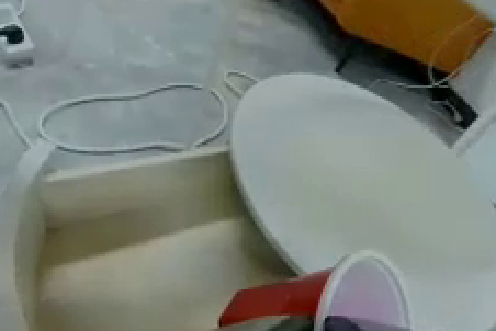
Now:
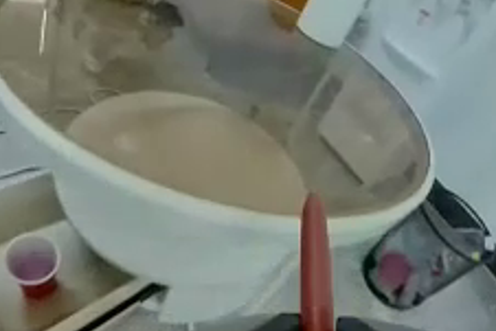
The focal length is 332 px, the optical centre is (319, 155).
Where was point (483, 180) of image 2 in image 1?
out of view
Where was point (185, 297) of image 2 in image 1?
out of view
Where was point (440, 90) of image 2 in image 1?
out of view
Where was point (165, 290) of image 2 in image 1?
out of view
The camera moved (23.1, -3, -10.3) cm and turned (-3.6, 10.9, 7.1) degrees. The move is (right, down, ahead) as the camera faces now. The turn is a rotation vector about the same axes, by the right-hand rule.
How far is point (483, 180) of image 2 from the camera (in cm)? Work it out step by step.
Same point in image 1: out of view, so can't triangulate
Depth ~ 112.2 cm
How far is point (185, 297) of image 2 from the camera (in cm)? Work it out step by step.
Same point in image 1: out of view, so can't triangulate
Depth ~ 44.4 cm
